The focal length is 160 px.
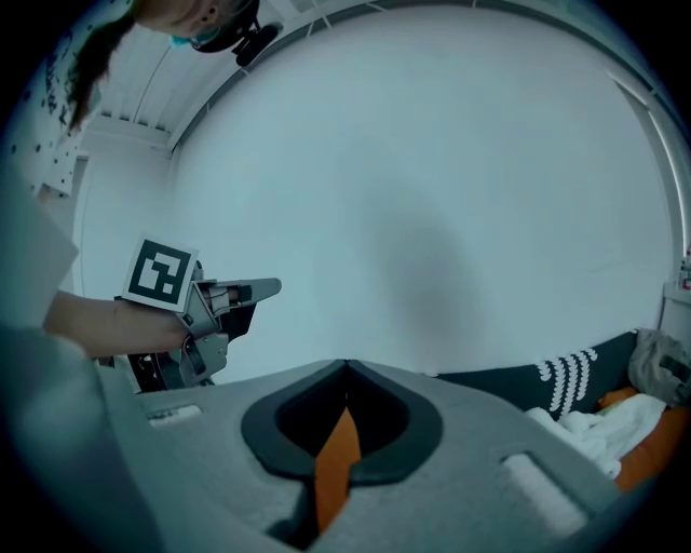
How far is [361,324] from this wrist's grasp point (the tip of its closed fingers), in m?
0.42

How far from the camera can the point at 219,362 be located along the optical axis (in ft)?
0.54

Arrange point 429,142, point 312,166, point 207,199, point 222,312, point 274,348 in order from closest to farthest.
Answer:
point 222,312, point 429,142, point 312,166, point 274,348, point 207,199

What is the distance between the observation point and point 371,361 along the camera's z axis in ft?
1.65

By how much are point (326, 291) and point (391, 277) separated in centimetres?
21.9

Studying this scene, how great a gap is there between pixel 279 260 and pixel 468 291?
64.6cm

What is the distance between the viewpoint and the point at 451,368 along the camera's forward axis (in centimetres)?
41.0

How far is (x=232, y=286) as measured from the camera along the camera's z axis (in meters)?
0.18

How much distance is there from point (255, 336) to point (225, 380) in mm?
738

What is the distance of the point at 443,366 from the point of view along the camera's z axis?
0.42 metres

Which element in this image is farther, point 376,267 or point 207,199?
point 207,199

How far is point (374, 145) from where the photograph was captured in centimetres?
43.5

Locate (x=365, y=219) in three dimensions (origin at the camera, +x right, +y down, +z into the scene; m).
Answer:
(0.053, -0.174, 0.472)

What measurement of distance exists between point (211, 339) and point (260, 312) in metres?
0.58

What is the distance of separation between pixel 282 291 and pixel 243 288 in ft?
1.46

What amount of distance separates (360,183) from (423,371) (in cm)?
62.3

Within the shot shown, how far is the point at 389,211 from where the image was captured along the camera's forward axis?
445 millimetres

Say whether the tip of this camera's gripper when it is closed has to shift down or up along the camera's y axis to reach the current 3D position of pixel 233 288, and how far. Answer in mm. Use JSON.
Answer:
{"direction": "up", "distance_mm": 38}

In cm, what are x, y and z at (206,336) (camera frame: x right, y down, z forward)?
(-16.3, 6.8, 14.7)

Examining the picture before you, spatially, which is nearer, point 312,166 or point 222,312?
point 222,312

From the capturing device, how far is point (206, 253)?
84.0cm

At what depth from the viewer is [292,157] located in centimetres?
54.9

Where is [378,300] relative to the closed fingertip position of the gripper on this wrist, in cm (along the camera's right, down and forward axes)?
(9.9, 1.8, 37.5)

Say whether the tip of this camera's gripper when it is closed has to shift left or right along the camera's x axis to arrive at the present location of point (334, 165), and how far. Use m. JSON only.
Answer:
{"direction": "left", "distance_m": 0.040}

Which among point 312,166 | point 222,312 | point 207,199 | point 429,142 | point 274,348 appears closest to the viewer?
point 222,312

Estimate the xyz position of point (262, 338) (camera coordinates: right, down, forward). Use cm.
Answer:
(-40.2, 29.0, 69.1)

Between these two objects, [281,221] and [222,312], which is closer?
[222,312]
